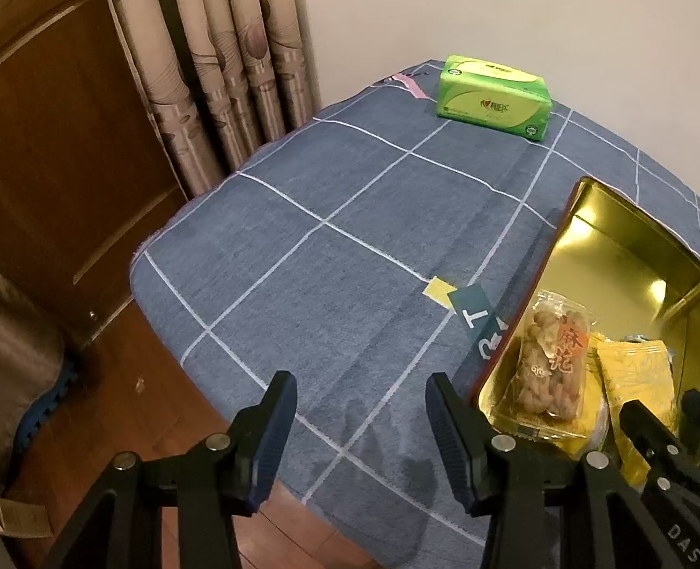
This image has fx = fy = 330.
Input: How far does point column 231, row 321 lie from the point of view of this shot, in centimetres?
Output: 22.2 centimetres
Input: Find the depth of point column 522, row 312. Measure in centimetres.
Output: 15.8 centimetres
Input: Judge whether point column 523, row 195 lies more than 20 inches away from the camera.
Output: No
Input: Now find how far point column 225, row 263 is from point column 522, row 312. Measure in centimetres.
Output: 21.6 centimetres
